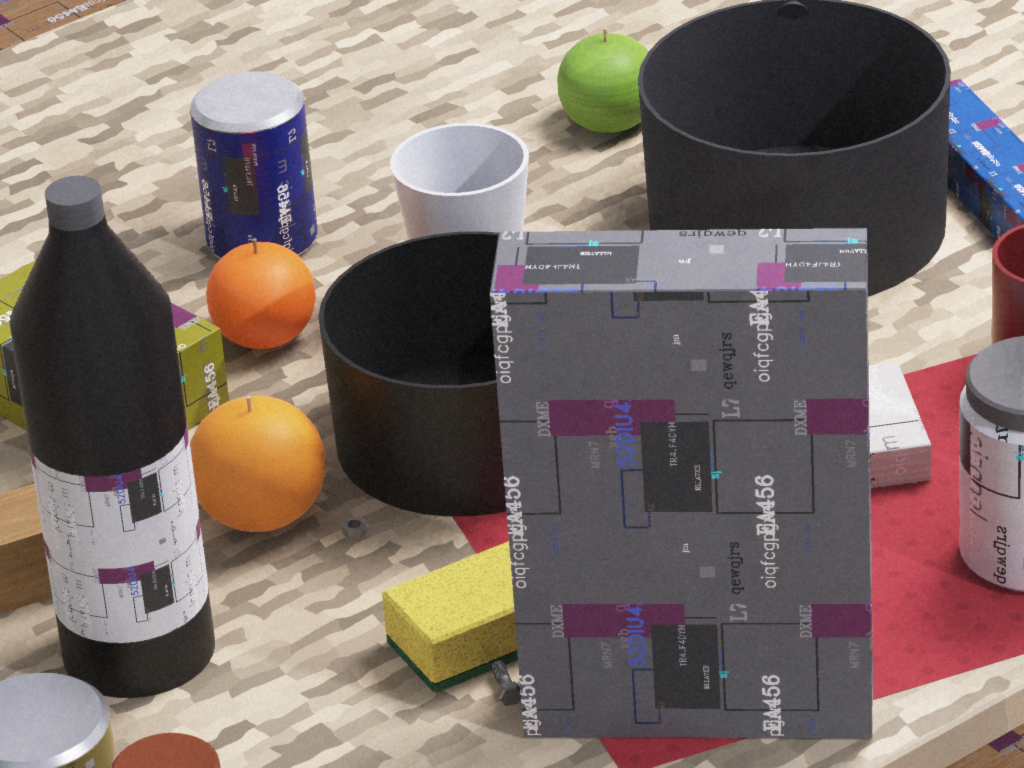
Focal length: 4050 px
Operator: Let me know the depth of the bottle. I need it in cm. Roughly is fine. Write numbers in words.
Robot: Two hundred twenty centimetres
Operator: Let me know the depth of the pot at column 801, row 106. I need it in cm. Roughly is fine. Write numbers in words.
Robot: Two hundred seventy-two centimetres
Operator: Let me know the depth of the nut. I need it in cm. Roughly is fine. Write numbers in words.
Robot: Two hundred forty centimetres
